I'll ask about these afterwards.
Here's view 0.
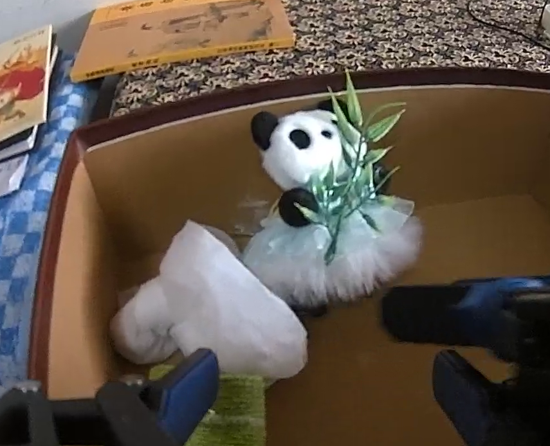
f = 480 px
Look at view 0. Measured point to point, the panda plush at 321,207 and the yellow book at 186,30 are thirty-nine centimetres apart.
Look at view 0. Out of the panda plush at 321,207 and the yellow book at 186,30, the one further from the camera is the yellow book.
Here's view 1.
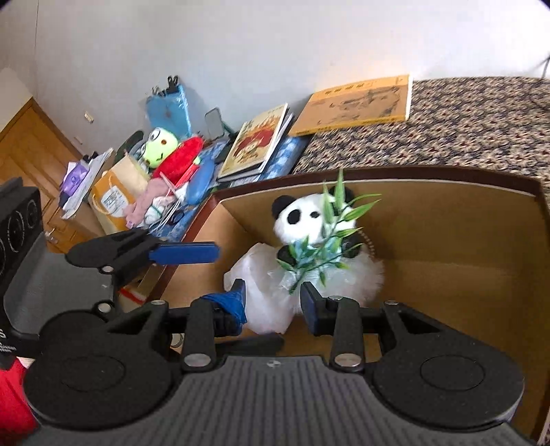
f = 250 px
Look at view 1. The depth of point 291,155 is fifty-two centimetres.
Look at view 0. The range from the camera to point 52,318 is eighteen centimetres.
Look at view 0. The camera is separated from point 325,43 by fifty-two centimetres.
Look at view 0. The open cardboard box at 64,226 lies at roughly twenty-one centimetres from the camera.
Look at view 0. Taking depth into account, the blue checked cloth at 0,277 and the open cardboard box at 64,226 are seventeen centimetres apart.
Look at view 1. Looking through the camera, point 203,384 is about five centimetres away.
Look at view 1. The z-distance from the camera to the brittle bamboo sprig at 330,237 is twenty centimetres.
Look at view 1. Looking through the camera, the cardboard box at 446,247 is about nineteen centimetres away.
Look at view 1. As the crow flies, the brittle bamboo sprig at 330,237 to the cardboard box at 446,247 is eleven centimetres.
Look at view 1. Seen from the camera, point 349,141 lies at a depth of forty-one centimetres.
